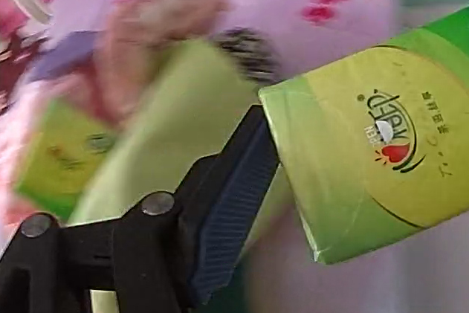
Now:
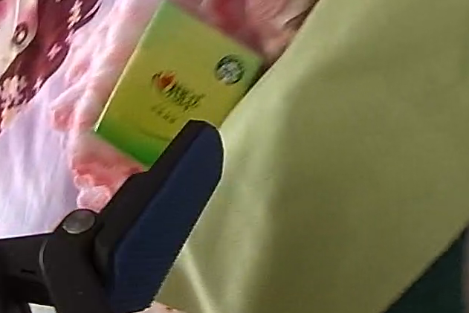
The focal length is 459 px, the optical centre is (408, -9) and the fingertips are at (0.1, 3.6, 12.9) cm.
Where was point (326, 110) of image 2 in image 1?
[152, 173]
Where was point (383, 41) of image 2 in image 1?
[183, 123]
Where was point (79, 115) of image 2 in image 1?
[5, 180]
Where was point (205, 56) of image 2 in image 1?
[80, 135]
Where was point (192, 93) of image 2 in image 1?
[74, 161]
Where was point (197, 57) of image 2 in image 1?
[75, 137]
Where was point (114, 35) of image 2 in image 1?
[26, 121]
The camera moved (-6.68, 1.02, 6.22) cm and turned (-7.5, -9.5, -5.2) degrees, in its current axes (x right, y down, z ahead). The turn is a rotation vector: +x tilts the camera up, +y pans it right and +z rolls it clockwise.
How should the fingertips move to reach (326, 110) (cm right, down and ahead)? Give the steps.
In image 1: (152, 173)
Lens distortion: too large to triangulate
Estimated depth ~ 13.3 cm
Right of the camera ~ -2.5 cm
Down from the camera ~ 3.6 cm
Offset = (right, down, depth) - fingertips = (-2.5, 3.6, 13.3) - (0.1, 3.6, 12.9) = (-2.6, 0.0, 0.4) cm
Between the fingers? maybe
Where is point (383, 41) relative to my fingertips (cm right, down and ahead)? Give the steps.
In image 1: (183, 123)
Lens distortion: too large to triangulate
Estimated depth ~ 15.0 cm
Right of the camera = (x - centre x) * depth / focal length = (383 - 408) * 15.0 / 459 = -0.8 cm
Down from the camera = (y - centre y) * depth / focal length = (41 - (-9)) * 15.0 / 459 = 1.6 cm
Offset = (right, down, depth) - fingertips = (-0.8, 1.6, 15.0) - (0.1, 3.6, 12.9) = (-0.9, -2.0, 2.1) cm
Between the fingers? no
